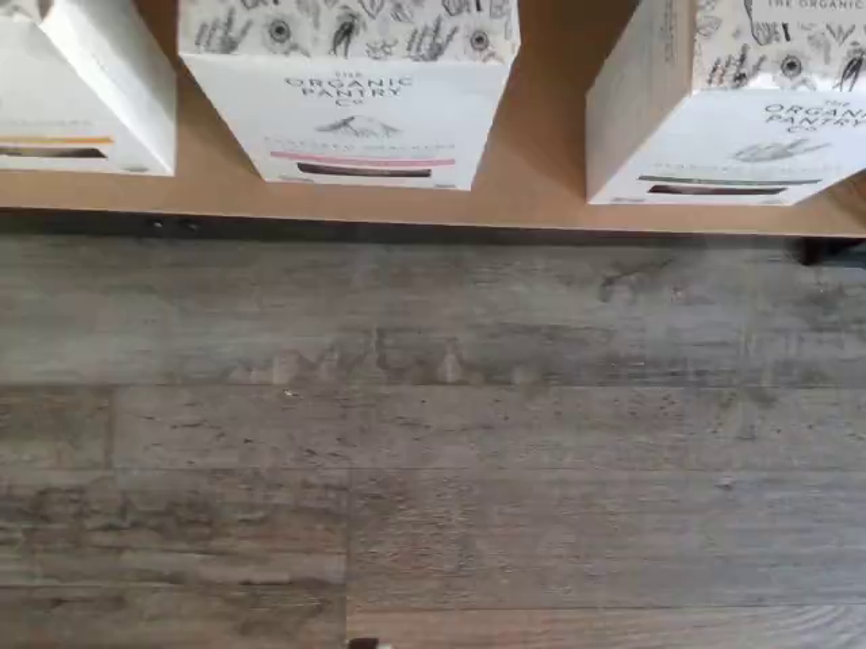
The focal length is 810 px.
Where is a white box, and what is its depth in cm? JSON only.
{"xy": [347, 91], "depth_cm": 31.8}
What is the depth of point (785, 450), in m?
0.545
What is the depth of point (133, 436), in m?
0.521
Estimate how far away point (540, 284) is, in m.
0.546
